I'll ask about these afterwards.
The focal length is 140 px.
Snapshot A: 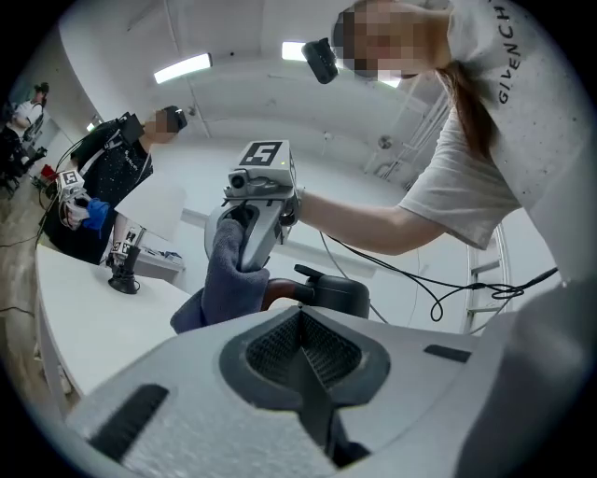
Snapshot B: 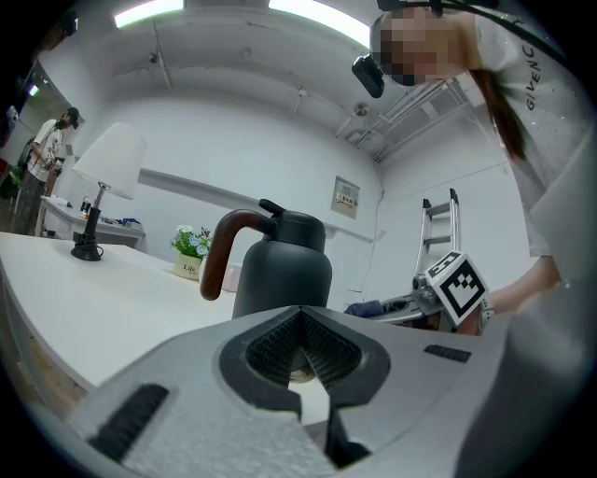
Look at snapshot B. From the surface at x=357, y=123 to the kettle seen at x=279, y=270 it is 269 cm.
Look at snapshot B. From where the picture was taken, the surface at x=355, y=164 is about 218 cm away.
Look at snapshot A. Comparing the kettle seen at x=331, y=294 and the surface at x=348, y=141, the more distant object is the surface at x=348, y=141.
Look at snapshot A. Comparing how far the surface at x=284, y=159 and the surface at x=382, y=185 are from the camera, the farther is the surface at x=382, y=185.
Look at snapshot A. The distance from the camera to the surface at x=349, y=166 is 223 cm.
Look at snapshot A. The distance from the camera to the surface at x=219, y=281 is 9 cm.
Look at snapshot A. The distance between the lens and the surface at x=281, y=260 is 171 cm.
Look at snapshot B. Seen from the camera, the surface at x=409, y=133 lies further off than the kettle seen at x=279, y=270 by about 150 cm.
